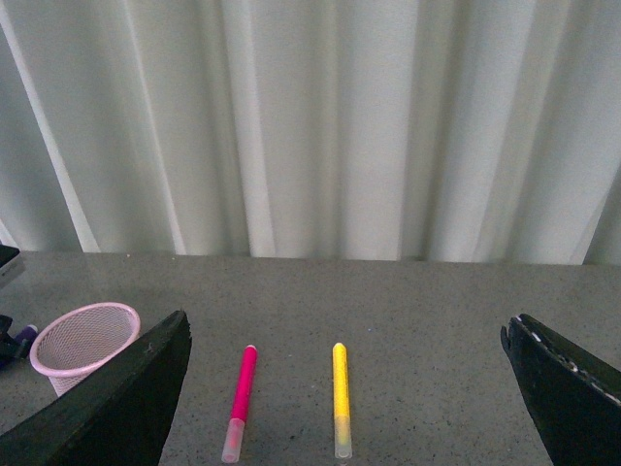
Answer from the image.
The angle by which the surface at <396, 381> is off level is 0 deg.
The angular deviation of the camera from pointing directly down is 61 deg.
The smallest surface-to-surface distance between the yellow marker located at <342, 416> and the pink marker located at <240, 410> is 8.6 cm.
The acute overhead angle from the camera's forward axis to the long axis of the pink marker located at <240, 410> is 2 deg.
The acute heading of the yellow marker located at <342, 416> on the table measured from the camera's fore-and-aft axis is 2 deg.
